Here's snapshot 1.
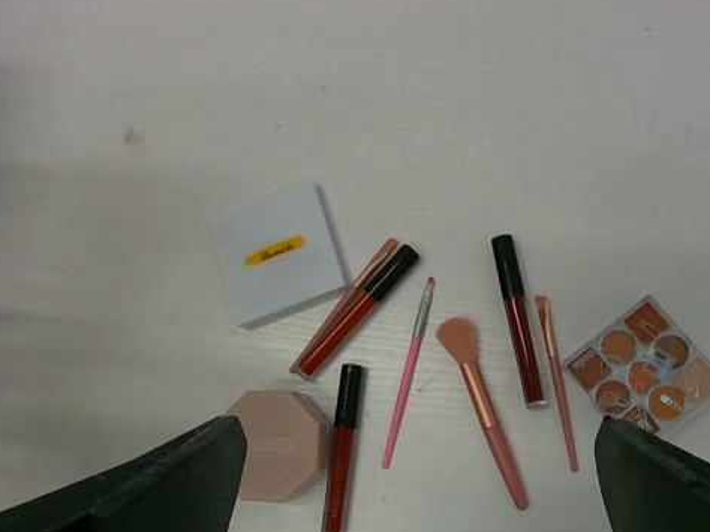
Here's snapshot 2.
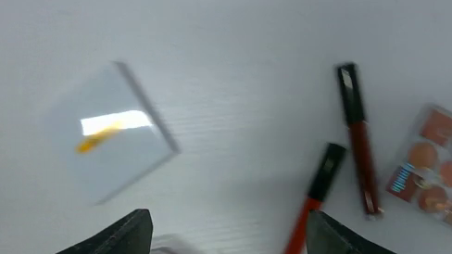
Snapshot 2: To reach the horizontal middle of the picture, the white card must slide right.
